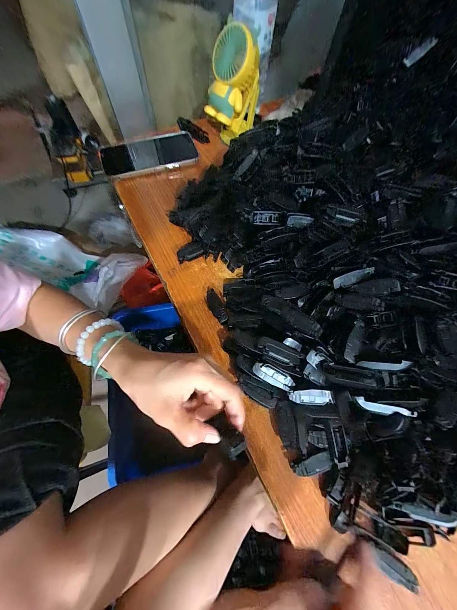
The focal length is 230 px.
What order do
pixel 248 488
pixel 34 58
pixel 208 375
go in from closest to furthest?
pixel 208 375, pixel 248 488, pixel 34 58

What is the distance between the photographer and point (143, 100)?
0.513 m

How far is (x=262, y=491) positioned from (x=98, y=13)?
894 millimetres

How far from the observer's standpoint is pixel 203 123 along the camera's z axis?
479 millimetres

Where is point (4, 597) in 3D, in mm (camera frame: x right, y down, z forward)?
(-168, 219, 175)

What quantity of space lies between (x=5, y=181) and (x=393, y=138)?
5.387 feet

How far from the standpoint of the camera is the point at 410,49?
370 millimetres

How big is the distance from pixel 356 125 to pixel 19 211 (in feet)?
4.904

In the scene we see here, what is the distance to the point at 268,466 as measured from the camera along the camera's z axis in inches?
9.85

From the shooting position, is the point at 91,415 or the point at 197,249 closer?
the point at 197,249

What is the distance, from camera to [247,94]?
1.249 ft

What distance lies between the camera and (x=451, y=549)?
0.233 meters

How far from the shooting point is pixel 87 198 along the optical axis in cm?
114.2

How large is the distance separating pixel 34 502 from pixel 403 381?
0.374 metres

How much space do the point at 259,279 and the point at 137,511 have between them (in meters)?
0.309

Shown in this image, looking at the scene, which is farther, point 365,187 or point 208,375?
point 365,187

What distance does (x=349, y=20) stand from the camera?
1.032ft

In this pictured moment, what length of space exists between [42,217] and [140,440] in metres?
1.270

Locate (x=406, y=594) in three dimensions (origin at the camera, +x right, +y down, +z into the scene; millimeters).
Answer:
(164, 268, 216)

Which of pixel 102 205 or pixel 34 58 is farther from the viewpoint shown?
pixel 34 58

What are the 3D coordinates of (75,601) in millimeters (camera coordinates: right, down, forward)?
(-128, 247, 195)

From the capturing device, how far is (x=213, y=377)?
198mm

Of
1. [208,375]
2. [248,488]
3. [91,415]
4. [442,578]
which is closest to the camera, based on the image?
[208,375]
